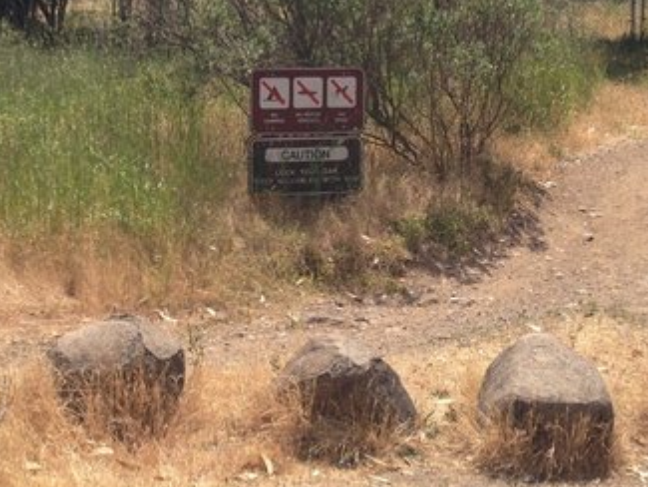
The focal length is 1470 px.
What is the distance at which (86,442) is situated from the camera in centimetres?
694

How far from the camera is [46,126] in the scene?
38.7ft

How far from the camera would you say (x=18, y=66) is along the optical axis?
14527mm

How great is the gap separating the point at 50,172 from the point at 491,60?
383cm

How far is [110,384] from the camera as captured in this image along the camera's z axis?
23.4ft

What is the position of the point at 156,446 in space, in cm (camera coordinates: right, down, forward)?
(-80, 96, 704)

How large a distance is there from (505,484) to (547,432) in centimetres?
33

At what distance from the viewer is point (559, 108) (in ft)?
49.2

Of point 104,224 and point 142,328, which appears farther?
point 104,224

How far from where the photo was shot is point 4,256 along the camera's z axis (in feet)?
33.3

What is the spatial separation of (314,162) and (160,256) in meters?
1.64

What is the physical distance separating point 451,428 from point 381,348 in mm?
1940

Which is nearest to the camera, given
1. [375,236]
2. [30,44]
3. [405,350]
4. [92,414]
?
[92,414]

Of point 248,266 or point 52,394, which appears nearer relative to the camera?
point 52,394

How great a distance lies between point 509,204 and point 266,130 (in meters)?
2.36

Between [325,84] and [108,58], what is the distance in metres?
3.94

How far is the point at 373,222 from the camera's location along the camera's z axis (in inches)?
453

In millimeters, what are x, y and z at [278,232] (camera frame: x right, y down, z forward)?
(-348, -84, 11110)

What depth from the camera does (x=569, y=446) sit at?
7.05 metres

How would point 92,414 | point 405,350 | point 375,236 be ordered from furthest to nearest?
point 375,236 → point 405,350 → point 92,414

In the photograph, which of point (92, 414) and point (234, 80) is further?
point (234, 80)

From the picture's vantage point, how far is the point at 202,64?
12845 millimetres

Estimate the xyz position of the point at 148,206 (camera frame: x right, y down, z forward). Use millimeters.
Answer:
(-1287, -269, 10733)
